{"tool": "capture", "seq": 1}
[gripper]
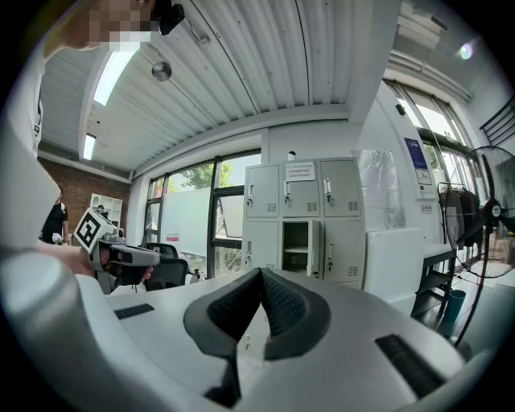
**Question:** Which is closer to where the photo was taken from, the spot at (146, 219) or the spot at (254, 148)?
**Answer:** The spot at (254, 148) is closer to the camera.

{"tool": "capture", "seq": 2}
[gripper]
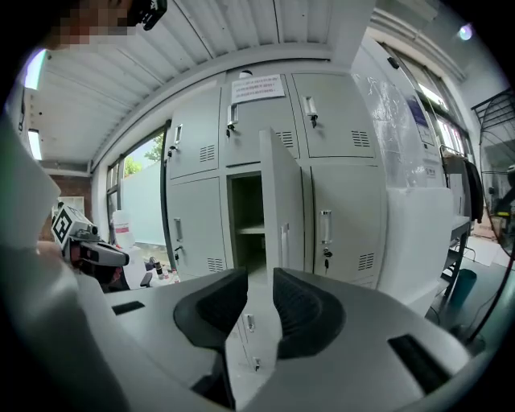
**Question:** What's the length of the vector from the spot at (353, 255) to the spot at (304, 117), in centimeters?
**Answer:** Roughly 52 cm in a straight line.

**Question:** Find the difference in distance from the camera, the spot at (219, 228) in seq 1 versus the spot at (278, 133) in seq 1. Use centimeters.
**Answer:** My estimate is 53 cm.

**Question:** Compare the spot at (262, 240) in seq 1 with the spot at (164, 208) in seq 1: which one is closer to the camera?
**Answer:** Pretty sure it's the spot at (262, 240) in seq 1.

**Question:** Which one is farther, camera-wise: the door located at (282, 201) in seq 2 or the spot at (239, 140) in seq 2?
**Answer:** The spot at (239, 140) in seq 2 lies farther out.

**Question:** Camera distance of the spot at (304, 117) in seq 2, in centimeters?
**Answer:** 37 cm from the camera.

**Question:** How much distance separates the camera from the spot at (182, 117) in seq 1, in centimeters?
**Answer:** I'd say 148 cm.

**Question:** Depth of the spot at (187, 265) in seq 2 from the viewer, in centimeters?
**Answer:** Roughly 49 cm from the viewpoint.

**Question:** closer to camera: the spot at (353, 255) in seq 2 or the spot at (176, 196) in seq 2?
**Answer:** The closer one is the spot at (353, 255) in seq 2.

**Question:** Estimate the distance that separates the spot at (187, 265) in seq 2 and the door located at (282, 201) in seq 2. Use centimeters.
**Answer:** roughly 56 cm

